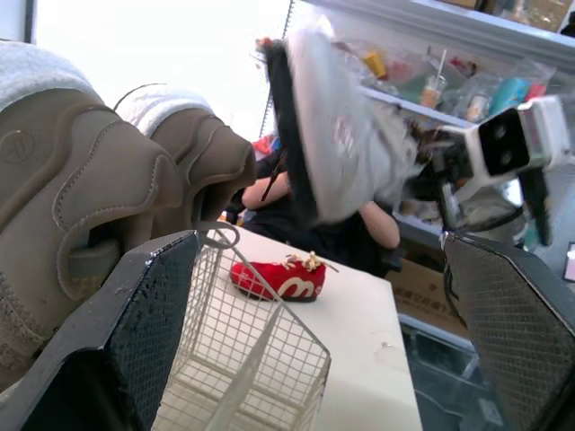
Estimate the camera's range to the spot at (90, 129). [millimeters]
151 mm
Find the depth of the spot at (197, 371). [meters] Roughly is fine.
0.41 m
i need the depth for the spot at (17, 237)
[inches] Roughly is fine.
5 in
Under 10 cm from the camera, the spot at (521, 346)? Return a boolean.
true
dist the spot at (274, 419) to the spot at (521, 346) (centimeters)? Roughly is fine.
39 cm
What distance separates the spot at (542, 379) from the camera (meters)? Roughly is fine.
0.06 m
